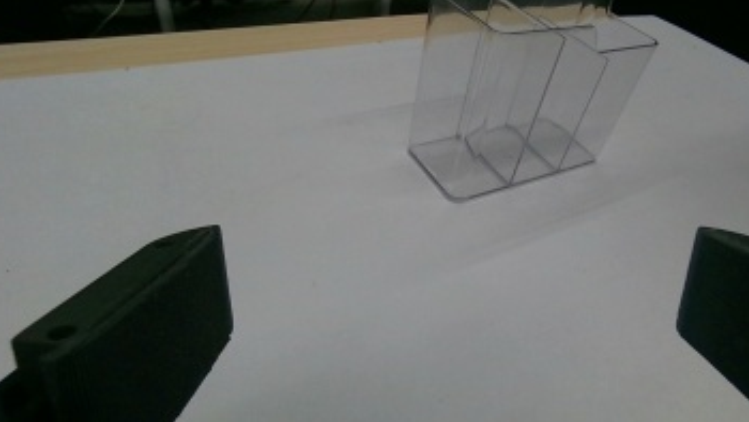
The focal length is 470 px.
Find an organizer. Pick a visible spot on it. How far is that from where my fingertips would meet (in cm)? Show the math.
Where the fingertips would meet: at (465, 246), depth ≈ 11.2 cm
Organizer: at (531, 61), depth ≈ 22.6 cm
Ahead = object depth - fingertip depth = 22.6 - 11.2 = 11.4 cm
Right of the fingertips ≈ 4.3 cm
Down from the fingertips ≈ -8.8 cm
Straight-line distance = √(ahead² + right² + down²) = √(11.4² + 4.3² + (-8.8)²) = 15.0 cm
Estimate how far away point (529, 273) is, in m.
0.246
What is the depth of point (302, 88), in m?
0.339
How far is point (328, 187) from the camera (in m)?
0.270
